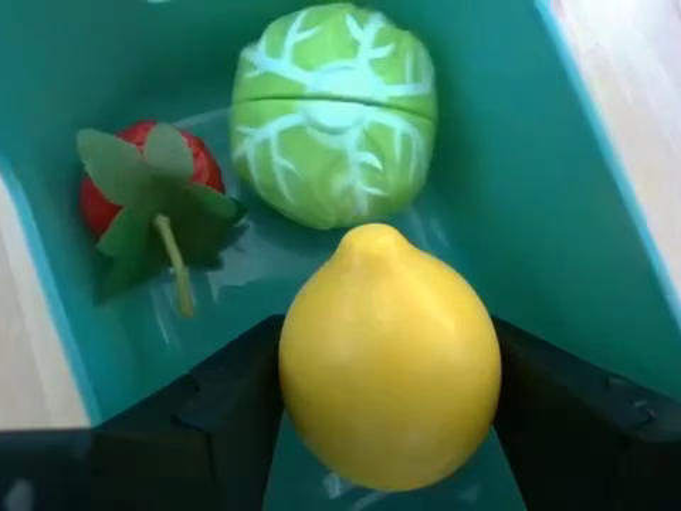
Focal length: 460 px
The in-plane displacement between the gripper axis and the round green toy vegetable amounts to 1cm left and 5cm up.
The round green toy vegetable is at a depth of 9cm.
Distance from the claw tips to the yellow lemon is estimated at 3cm.
